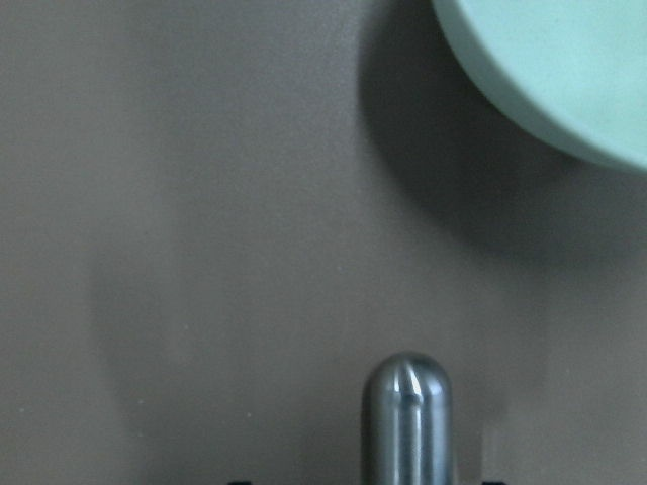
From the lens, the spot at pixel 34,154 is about 15.3 centimeters away.
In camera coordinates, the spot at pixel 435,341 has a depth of 15.6 centimeters.
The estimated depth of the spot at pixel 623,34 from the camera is 14.8 centimeters.
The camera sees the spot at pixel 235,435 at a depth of 15.7 centimeters.
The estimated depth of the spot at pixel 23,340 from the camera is 15.5 centimeters.
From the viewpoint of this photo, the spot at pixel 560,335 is 15.6 centimeters away.
